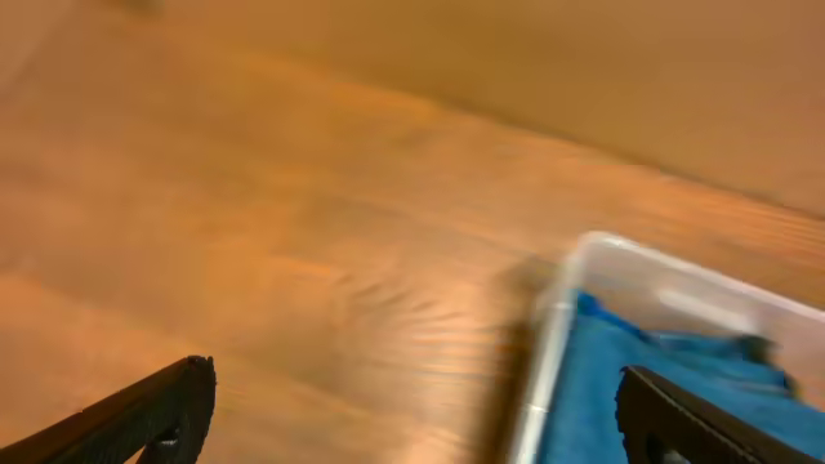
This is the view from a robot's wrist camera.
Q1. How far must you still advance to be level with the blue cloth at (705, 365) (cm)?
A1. 19.8 cm

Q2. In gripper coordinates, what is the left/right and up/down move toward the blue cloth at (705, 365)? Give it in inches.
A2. right 9.8 in and down 7.3 in

